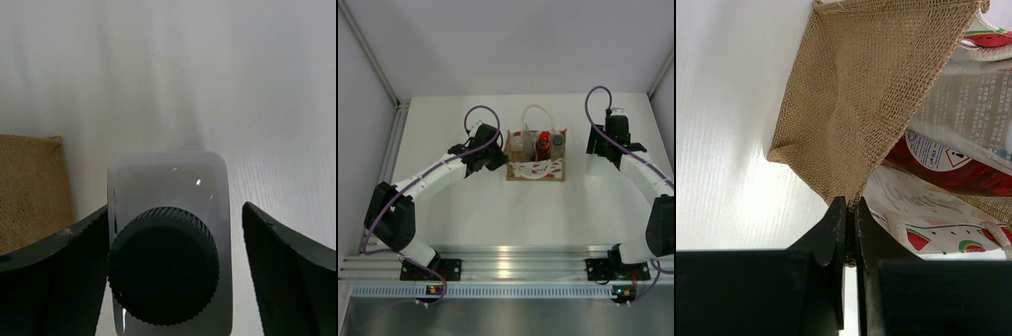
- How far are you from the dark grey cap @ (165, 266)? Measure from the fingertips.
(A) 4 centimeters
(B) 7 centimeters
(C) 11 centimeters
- (B)
